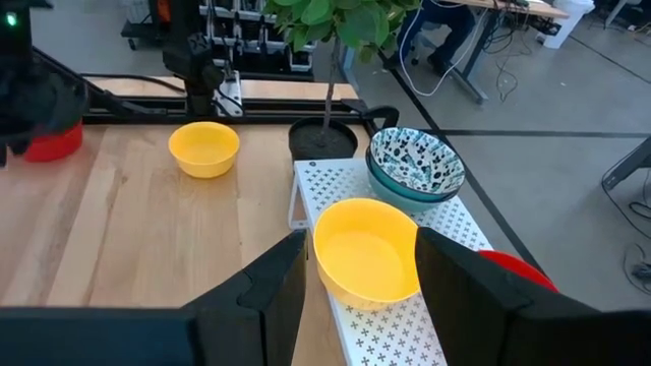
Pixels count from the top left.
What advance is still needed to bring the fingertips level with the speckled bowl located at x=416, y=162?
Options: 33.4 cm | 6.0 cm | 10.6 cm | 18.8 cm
33.4 cm
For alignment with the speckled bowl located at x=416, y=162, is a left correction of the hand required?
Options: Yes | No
No
